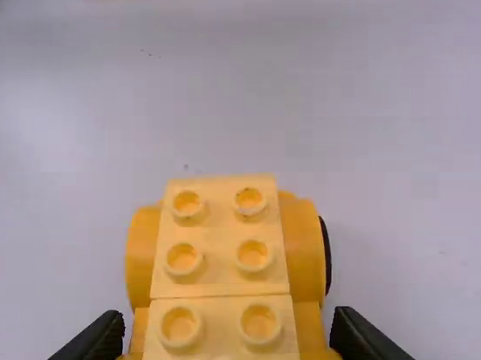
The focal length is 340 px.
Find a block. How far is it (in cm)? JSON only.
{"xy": [223, 352], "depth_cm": 7.1}
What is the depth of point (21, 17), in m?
0.299
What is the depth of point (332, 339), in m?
0.096
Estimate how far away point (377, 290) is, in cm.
11.5
